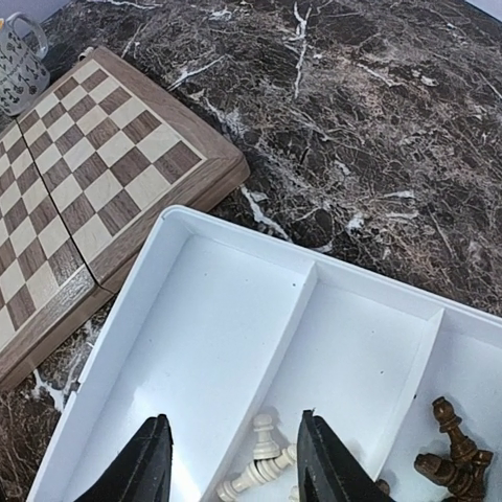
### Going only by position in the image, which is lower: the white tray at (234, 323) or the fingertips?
the fingertips

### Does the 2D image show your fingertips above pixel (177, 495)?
yes

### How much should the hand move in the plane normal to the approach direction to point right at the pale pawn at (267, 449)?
2.0 cm to the right / 9.8 cm down

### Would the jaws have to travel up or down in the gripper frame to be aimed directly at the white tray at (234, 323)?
down

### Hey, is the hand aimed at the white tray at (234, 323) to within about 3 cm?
no

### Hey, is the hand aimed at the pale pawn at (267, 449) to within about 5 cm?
no

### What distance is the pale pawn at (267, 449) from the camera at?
about 18.8 cm

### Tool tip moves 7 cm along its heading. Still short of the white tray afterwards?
yes

